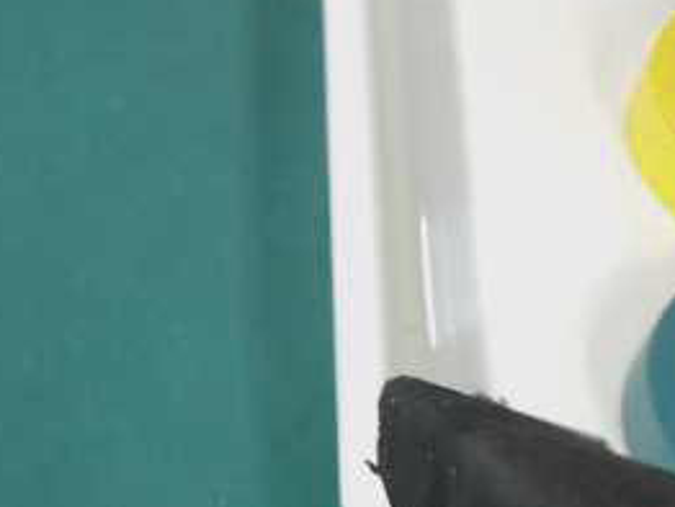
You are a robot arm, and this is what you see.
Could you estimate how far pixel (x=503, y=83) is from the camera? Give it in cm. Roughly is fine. 44 cm.
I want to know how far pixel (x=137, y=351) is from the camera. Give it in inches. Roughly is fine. 15 in.
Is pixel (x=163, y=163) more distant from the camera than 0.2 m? Yes.
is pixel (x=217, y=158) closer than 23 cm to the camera No.
